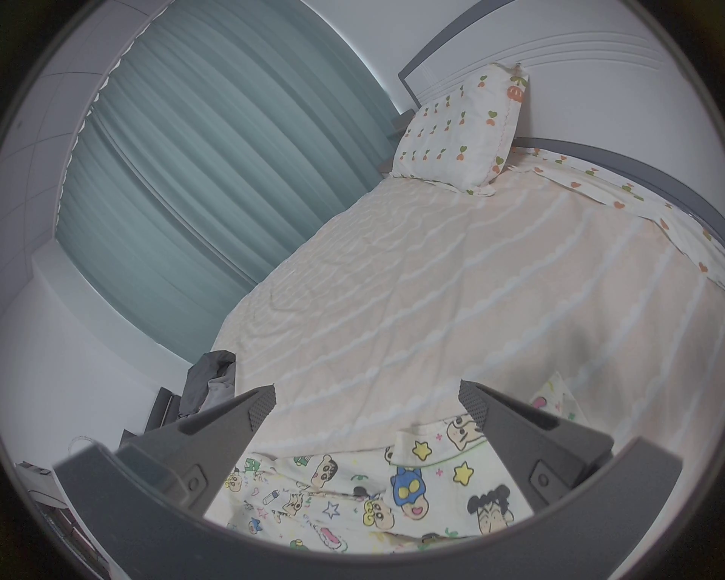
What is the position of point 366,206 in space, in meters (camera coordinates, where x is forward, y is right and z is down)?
(0.879, 0.022, -0.395)

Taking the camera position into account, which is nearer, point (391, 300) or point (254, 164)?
point (391, 300)

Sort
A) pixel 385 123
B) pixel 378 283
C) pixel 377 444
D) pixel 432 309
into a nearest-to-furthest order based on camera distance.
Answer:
pixel 377 444 → pixel 432 309 → pixel 378 283 → pixel 385 123

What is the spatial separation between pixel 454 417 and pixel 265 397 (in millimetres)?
213

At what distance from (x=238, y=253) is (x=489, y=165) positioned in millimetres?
1637

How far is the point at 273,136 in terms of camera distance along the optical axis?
100.6 cm

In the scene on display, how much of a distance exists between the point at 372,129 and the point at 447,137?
36.40 inches

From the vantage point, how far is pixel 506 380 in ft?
0.591

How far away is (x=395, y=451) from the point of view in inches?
6.95

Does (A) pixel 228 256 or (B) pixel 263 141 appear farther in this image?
(A) pixel 228 256

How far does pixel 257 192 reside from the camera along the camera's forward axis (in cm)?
118.3

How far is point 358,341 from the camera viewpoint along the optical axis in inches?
14.53

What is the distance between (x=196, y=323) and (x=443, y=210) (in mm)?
2277

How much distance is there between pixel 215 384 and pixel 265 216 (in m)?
1.168

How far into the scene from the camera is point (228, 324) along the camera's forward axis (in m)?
1.184

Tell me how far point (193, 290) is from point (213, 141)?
1.245m

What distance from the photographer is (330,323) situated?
46.1 centimetres

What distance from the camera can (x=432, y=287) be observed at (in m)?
0.335

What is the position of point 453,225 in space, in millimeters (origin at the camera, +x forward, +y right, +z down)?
(401, 205, -146)

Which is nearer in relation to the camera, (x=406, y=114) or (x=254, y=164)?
(x=406, y=114)

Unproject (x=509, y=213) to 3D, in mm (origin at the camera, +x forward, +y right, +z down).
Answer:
(320, 295, -156)

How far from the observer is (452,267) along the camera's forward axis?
1.087 feet

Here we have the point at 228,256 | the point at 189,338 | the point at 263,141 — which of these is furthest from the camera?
the point at 189,338
